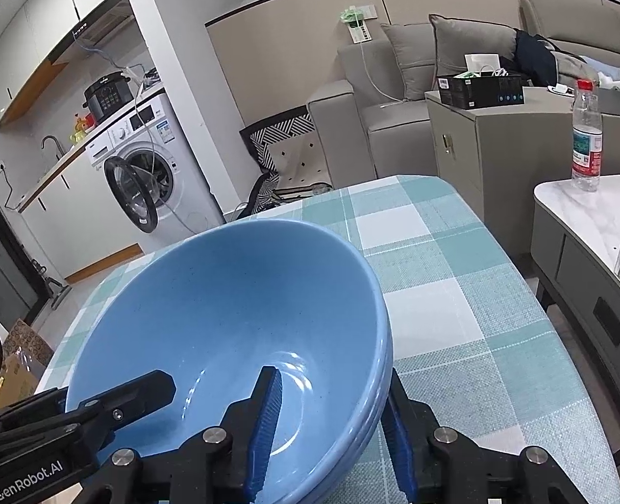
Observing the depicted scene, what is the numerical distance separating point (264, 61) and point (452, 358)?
1.980 meters

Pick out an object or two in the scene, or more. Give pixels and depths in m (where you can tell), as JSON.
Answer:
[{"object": "teal-checked tablecloth", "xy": [440, 304], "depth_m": 0.242}, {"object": "water bottle", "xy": [586, 136]}]

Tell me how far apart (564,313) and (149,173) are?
1698mm

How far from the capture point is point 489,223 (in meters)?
0.655

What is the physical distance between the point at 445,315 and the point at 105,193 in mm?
2089

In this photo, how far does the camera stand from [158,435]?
0.467 feet

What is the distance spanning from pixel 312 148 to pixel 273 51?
0.705m

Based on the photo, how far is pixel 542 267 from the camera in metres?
0.500

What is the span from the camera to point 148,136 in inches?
54.97

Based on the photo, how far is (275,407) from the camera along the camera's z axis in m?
0.101

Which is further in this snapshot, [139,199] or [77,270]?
[77,270]

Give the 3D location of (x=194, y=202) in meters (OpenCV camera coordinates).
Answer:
(-0.632, -0.282, 1.625)

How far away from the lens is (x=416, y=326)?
232mm

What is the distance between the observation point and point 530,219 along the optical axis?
0.625 meters

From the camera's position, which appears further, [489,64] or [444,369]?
[489,64]

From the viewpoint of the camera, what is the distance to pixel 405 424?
7.6 cm

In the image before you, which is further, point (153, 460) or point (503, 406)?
point (503, 406)

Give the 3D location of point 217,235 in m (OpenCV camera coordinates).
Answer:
(-0.058, -0.012, 0.192)
